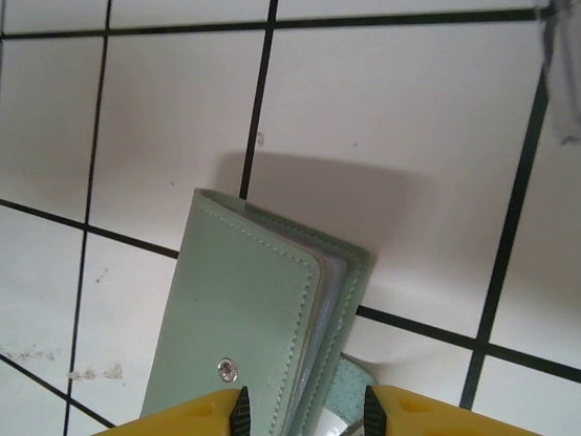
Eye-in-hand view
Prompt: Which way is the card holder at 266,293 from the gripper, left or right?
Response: left

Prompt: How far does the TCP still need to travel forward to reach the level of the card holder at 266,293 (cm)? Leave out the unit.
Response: 4.1

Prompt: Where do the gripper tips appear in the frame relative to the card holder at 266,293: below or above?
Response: below

